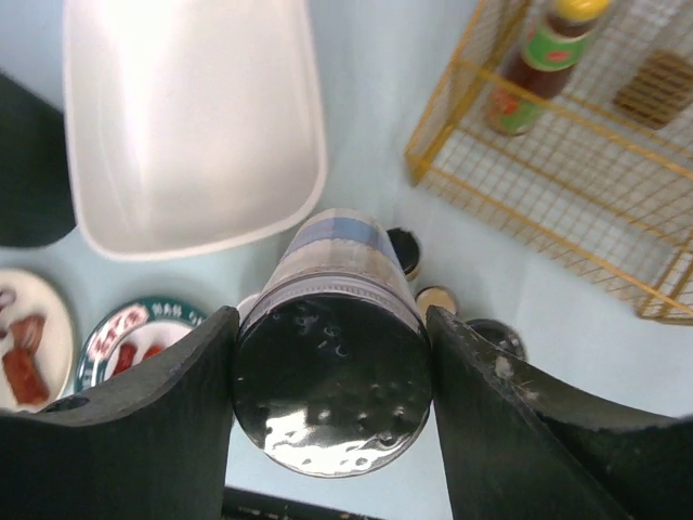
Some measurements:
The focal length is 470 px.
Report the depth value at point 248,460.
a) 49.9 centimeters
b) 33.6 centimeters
a) 49.9 centimeters
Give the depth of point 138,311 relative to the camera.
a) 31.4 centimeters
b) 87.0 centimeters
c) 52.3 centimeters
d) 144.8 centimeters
c) 52.3 centimeters
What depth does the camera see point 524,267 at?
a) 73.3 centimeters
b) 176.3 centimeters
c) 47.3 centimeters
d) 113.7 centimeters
c) 47.3 centimeters
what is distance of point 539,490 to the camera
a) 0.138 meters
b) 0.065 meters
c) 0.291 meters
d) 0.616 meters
b) 0.065 meters
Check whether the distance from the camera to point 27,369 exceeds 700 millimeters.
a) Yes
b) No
b) No
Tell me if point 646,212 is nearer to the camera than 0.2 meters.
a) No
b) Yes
a) No
